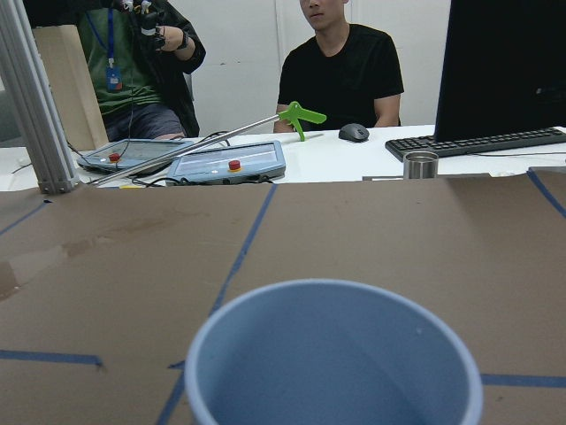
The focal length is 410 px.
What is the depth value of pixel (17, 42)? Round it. about 25 in
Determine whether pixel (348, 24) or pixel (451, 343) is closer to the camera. pixel (451, 343)
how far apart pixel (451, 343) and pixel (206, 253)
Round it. about 16 in
